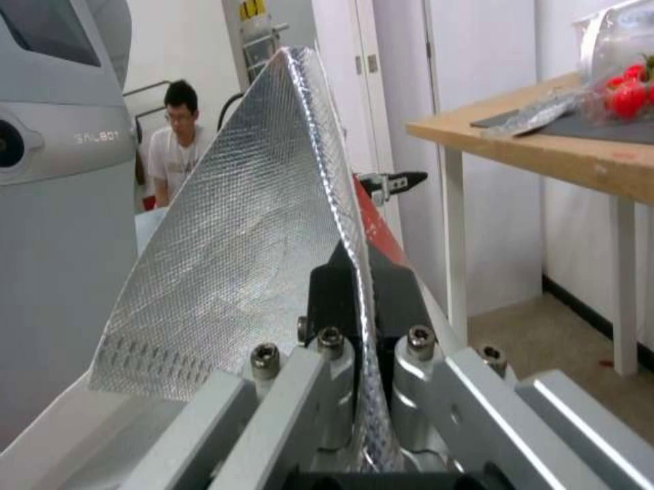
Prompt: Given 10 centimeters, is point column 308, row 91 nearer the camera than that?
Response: No.

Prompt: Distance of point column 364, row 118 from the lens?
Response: 109 centimeters.

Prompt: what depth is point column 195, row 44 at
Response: 289 centimeters.

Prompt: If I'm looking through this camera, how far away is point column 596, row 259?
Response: 115 centimeters.

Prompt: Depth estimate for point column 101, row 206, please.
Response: 27 centimeters.

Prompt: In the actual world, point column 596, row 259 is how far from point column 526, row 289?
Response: 33 centimeters.

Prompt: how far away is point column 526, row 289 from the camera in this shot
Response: 146 centimeters.

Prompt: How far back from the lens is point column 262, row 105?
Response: 17 centimeters.

